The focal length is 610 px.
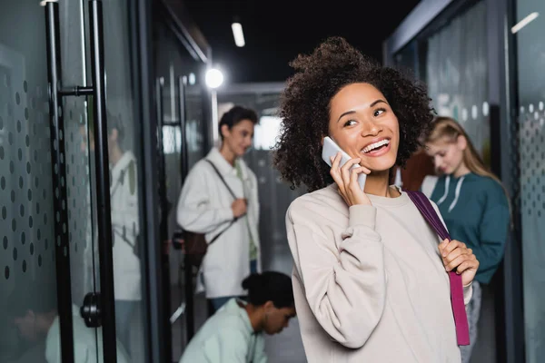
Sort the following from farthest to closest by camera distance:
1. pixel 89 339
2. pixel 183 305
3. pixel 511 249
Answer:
pixel 183 305 → pixel 511 249 → pixel 89 339

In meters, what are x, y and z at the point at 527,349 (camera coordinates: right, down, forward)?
(1.36, 0.90, 3.25)

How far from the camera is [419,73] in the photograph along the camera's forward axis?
5.77 meters

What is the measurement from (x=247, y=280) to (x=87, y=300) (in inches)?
50.9

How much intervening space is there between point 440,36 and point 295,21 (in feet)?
12.6

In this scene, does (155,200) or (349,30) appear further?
(349,30)

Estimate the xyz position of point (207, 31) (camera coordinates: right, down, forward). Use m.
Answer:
(-0.96, -2.22, 8.96)

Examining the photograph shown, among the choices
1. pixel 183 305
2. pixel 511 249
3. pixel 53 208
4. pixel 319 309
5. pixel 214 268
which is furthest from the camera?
pixel 183 305

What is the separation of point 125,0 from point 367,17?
571 centimetres

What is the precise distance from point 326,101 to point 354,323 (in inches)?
24.7

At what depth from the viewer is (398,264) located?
4.80 ft

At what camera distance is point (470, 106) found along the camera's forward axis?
421cm

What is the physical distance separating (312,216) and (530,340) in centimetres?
222

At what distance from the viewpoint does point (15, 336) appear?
1.60m

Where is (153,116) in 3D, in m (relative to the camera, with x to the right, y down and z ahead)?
(-0.70, -0.38, 3.57)

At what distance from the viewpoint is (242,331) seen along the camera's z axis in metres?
2.84

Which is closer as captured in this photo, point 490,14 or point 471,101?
point 490,14

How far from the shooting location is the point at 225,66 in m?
10.9

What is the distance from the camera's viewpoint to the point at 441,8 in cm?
450

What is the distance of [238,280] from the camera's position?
3916 millimetres

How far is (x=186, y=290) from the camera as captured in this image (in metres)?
4.28

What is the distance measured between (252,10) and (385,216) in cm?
662

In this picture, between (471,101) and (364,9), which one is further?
(364,9)
